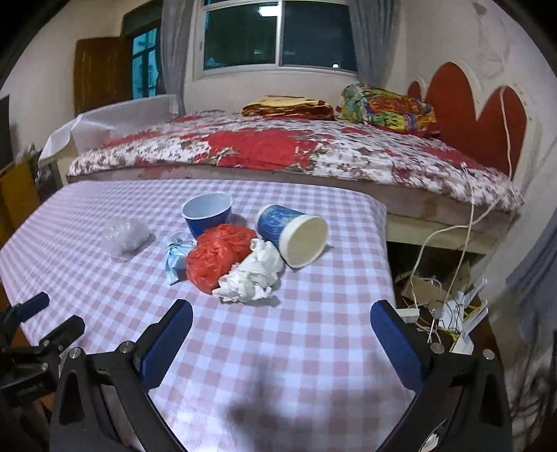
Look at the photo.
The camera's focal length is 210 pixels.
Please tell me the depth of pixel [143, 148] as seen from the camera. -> Around 55.5 centimetres.
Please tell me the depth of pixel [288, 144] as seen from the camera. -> Around 51.5 centimetres.
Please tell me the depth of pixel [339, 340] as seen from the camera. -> Around 19.6 centimetres.
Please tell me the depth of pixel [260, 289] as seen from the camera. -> Around 22.6 centimetres.
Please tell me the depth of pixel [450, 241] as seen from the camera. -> Around 55.8 centimetres.
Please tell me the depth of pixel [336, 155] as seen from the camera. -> Around 48.9 centimetres.
